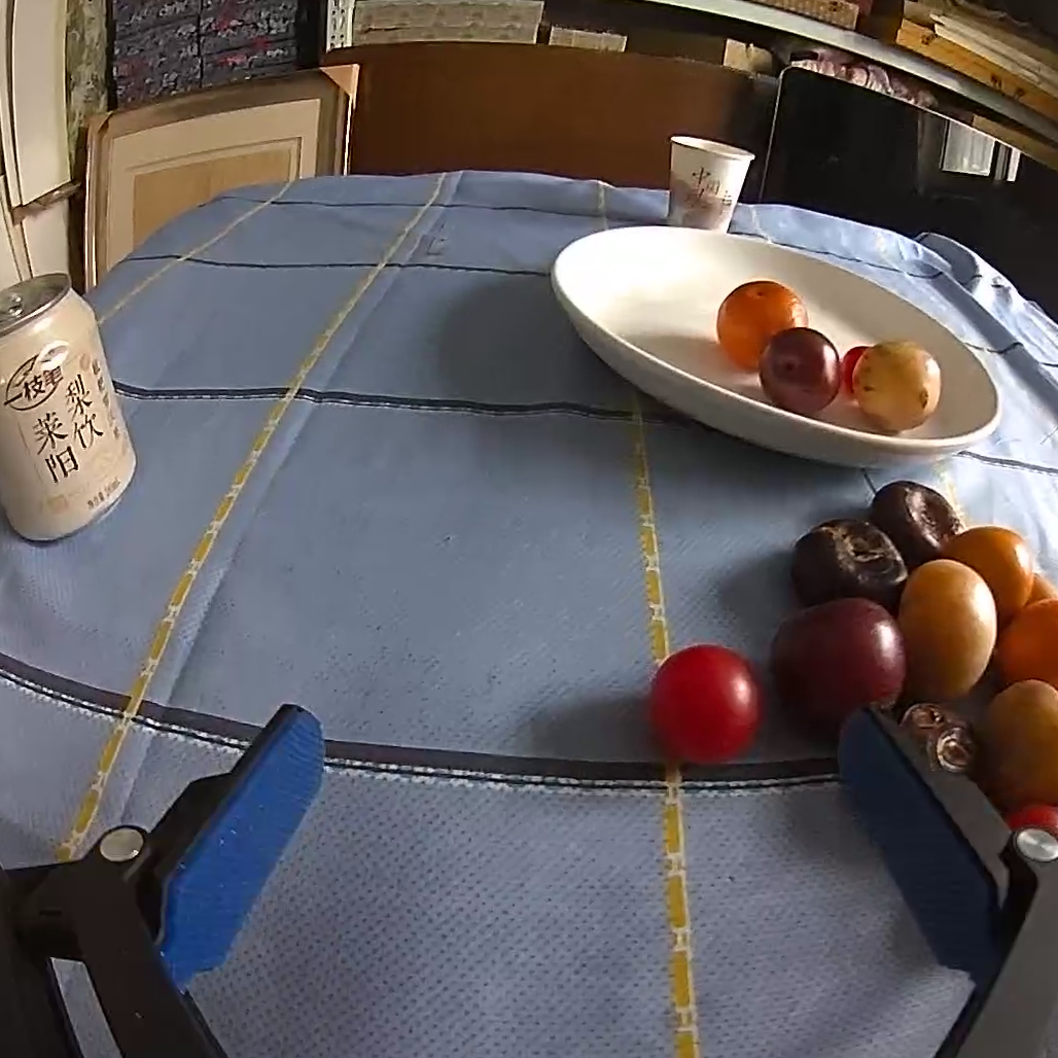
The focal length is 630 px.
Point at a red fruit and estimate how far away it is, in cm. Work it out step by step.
Position in the image: (705, 696)
Edges: (704, 645), (704, 762)
Size in the image = 762 - 645 = 117 px
True size ≈ 3.0 cm
Depth = focal length * true size / size in the image = 630 * 3.0 / 117 = 16.2 cm
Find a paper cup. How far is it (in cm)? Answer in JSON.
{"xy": [705, 171], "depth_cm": 45.4}
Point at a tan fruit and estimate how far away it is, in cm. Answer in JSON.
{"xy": [1031, 738], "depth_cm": 13.9}
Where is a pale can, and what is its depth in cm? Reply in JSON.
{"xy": [65, 483], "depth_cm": 17.4}
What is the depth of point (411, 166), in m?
1.12
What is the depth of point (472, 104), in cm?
105.6
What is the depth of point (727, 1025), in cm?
11.0
